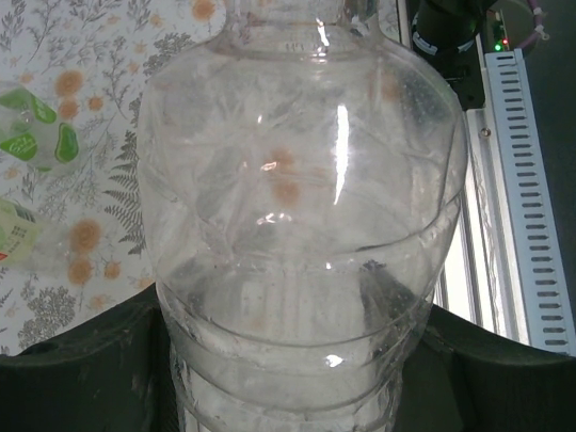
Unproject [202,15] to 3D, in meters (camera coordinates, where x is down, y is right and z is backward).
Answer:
(-0.265, -0.114, -0.547)

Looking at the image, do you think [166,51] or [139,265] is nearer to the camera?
[139,265]

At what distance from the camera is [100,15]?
57.1 cm

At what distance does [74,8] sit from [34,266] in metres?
0.381

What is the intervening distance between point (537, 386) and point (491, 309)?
0.392m

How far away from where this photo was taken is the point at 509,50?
1.574 ft

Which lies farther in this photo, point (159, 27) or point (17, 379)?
point (159, 27)

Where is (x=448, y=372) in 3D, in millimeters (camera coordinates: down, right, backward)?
(28, 29, -75)

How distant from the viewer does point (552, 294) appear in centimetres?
39.9

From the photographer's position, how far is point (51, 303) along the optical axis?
458mm

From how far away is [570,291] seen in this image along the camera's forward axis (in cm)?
39.8

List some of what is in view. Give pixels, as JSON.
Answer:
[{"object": "clear bottle", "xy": [299, 207]}]

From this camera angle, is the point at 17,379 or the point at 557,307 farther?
the point at 557,307

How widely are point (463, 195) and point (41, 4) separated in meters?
0.629

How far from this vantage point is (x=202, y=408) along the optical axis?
97mm

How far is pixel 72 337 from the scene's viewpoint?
76mm

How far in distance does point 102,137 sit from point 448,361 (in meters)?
0.523

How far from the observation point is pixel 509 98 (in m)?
0.461
